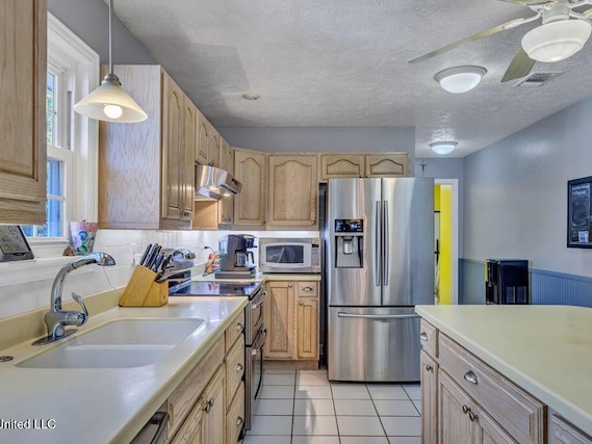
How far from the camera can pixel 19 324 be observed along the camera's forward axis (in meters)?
1.28

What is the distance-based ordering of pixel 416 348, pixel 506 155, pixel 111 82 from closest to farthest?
pixel 111 82 < pixel 416 348 < pixel 506 155

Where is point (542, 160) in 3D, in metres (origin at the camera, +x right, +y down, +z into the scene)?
(2.58, -0.64, 3.86)

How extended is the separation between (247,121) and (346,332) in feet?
7.90

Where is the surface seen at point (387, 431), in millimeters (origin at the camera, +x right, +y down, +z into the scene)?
(605, 1382, 2432)

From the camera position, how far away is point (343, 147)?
419 centimetres

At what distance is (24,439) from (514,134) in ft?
16.7

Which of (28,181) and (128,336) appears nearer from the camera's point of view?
(28,181)

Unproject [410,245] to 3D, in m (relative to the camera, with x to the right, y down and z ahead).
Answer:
(1.01, 0.21, 3.26)

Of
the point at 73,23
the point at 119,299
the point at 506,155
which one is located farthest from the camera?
the point at 506,155

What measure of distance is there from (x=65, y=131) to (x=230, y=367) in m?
1.40

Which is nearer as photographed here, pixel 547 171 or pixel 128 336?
pixel 128 336

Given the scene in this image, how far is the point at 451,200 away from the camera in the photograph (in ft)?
19.0

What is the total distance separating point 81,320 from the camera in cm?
136

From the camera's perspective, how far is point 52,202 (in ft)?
5.37

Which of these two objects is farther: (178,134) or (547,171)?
(547,171)

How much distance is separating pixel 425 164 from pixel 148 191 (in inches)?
191

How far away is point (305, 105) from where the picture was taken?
3.46 metres

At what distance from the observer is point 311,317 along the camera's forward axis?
11.7ft

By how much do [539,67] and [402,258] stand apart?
1743 millimetres

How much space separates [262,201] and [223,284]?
1.26m

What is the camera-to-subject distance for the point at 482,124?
160 inches

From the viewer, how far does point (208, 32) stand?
2.19 metres
